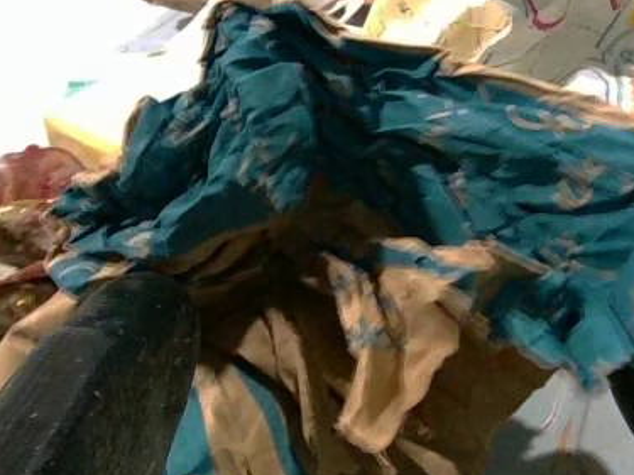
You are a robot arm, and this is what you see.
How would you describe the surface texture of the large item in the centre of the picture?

Crumpled and heavily creased

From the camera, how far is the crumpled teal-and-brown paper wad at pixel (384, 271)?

0.091 metres

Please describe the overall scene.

A large piece of crumpled paper, teal with pale markings on one side and plain brown on the other, fills most of the view. A dark gripper finger is visible at the lower left, and another dark part shows at the right edge. Behind the paper are a reddish-brown item at the left, some yellowish items and a brightly lit background.

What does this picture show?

It shows a close view of crumpled teal and brown paper near the dark fingers of a gripper, with other items partly visible behind it.

